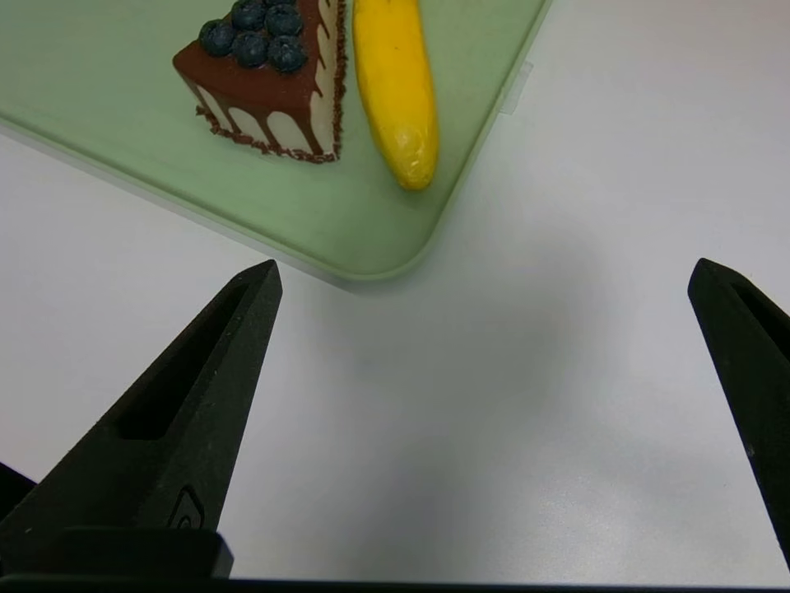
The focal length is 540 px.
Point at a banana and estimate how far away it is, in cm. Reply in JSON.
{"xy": [396, 91], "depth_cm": 23.1}
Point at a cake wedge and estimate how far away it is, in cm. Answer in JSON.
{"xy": [268, 82], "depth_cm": 22.5}
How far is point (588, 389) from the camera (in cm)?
23.3
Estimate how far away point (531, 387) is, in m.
0.235
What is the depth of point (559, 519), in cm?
22.2
